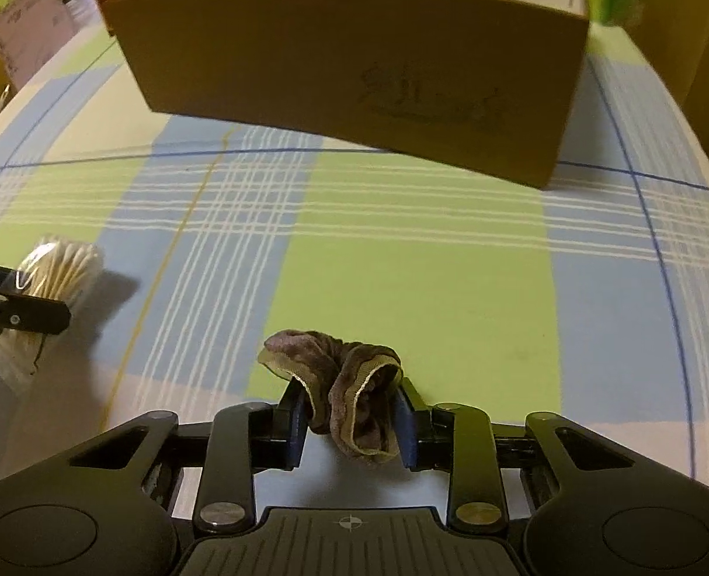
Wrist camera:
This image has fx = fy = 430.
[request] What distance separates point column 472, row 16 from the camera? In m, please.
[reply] 0.179 meters
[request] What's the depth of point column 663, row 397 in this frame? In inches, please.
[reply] 6.9 inches
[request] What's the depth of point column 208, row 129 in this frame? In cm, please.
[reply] 32.3 centimeters
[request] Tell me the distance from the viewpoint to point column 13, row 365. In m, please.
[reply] 0.183 meters
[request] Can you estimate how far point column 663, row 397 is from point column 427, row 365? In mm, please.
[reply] 127 millimeters
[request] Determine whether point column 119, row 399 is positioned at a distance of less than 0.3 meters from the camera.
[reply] yes
